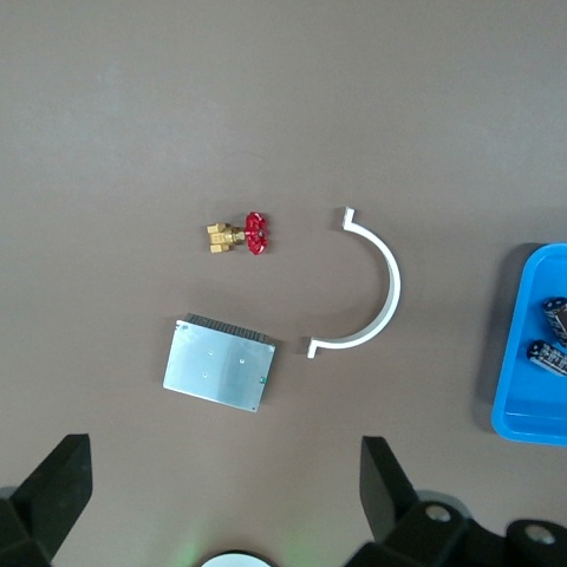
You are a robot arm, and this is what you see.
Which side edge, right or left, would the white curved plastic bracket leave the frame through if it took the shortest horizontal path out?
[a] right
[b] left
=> a
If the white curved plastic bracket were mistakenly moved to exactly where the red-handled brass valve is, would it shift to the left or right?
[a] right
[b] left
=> b
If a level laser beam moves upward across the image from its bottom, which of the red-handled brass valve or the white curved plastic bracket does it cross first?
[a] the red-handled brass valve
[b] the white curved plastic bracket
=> b
